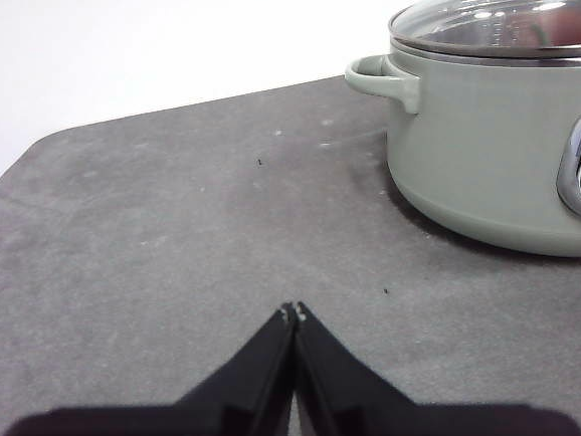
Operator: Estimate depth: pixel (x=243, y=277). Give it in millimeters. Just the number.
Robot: 355
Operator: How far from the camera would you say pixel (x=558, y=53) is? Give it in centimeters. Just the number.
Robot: 23.7
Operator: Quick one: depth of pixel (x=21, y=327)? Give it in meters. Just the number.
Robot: 0.346
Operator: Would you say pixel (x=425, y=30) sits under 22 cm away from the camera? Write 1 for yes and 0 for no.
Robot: 0
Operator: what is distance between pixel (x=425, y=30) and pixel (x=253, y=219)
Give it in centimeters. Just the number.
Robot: 22.1
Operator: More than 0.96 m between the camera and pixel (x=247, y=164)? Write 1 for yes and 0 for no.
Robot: 0
